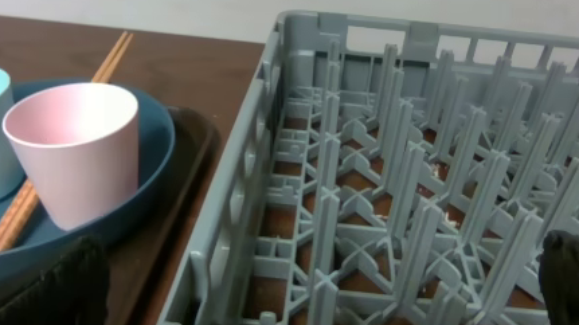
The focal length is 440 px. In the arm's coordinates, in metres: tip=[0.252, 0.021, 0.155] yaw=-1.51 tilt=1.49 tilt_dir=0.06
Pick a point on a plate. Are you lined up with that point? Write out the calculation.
Plate: at (130, 202)
Going straight down, the gripper lands: below the picture
Offset right in the picture ≈ -0.111 m
Offset up in the picture ≈ 0.147 m
Picture right, in the arm's axes = (cos(yaw), sin(yaw)) = (cos(-1.51), sin(-1.51)) = (0.061, -0.998)
Picture up, in the arm's axes = (-sin(yaw), cos(yaw)) = (0.998, 0.061)
Move = offset right · picture right + offset up · picture up = -0.111 · (0.061, -0.998) + 0.147 · (0.998, 0.061) = (0.140, 0.120) m
New position = tip + move = (0.252, 0.021) + (0.140, 0.120) = (0.392, 0.141) m
Length of the move = √(0.140² + 0.120²) = 0.184 m
Lined up (within 0.02 m)? 0.184 ≥ 0.02, so no
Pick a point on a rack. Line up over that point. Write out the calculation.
Rack: at (453, 195)
Going straight down, the gripper lands: below the picture
Offset right in the picture ≈ 0.119 m
Offset up in the picture ≈ 0.210 m
Picture right, in the arm's axes = (cos(yaw), sin(yaw)) = (cos(-1.51), sin(-1.51)) = (0.061, -0.998)
Picture up, in the arm's axes = (-sin(yaw), cos(yaw)) = (0.998, 0.061)
Move = offset right · picture right + offset up · picture up = 0.119 · (0.061, -0.998) + 0.210 · (0.998, 0.061) = (0.217, -0.106) m
New position = tip + move = (0.252, 0.021) + (0.217, -0.106) = (0.469, -0.085) m
Length of the move = √(0.217² + (-0.106)²) = 0.242 m
Lined up before moving (within 0.02 m)? 0.242 ≥ 0.02, so no
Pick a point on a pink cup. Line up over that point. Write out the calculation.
Pink cup: at (74, 147)
Going straight down, the gripper lands: below the picture
Offset right in the picture ≈ -0.132 m
Offset up in the picture ≈ 0.135 m
Picture right, in the arm's axes = (cos(yaw), sin(yaw)) = (cos(-1.51), sin(-1.51)) = (0.061, -0.998)
Picture up, in the arm's axes = (-sin(yaw), cos(yaw)) = (0.998, 0.061)
Move = offset right · picture right + offset up · picture up = -0.132 · (0.061, -0.998) + 0.135 · (0.998, 0.061) = (0.127, 0.140) m
New position = tip + move = (0.252, 0.021) + (0.127, 0.140) = (0.379, 0.161) m
Length of the move = √(0.127² + 0.140²) = 0.189 m
Lined up before moving (within 0.02 m)? 0.189 ≥ 0.02, so no
